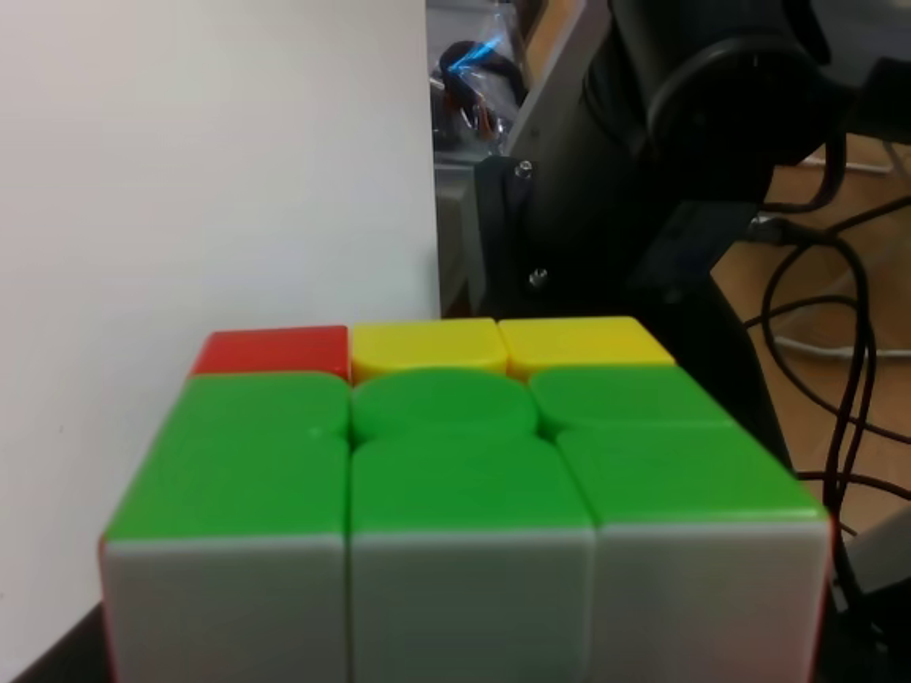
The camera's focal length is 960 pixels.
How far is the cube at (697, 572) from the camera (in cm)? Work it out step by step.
Actual size ≈ 1.8 cm
Endpoints: (595, 575), (826, 570)
Size in the image = √((826 - 595)² + (575 - 570)²) = 231 px
Distance from the camera = focal length × actual size / size in the image = 960 × 1.8 / 231 = 7.5 cm
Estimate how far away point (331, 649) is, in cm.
7.5
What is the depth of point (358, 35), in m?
0.599
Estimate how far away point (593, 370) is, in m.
0.103
